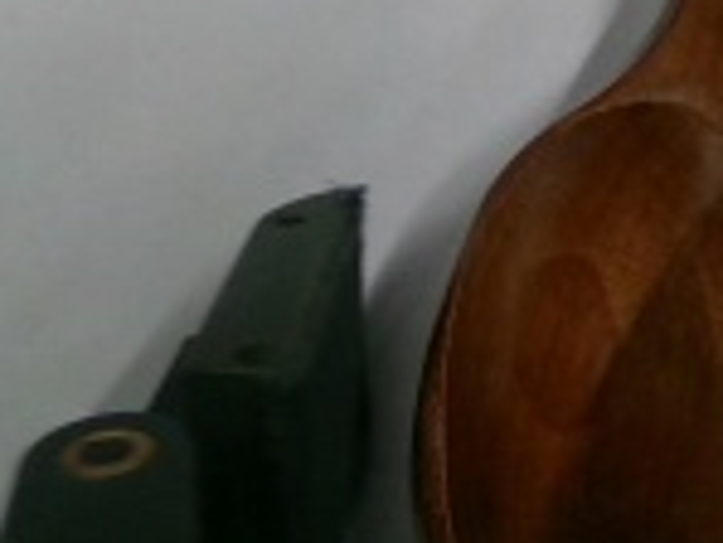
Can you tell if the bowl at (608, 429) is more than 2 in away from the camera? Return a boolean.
true

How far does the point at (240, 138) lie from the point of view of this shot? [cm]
It's about 12.5 cm away.

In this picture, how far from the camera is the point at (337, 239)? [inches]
I'd say 3.5 in.

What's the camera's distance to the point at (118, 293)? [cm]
The camera is 11.9 cm from the point at (118, 293).

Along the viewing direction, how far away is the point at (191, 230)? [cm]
Its depth is about 12.1 cm.

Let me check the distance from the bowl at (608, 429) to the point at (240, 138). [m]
Close to 0.057 m.

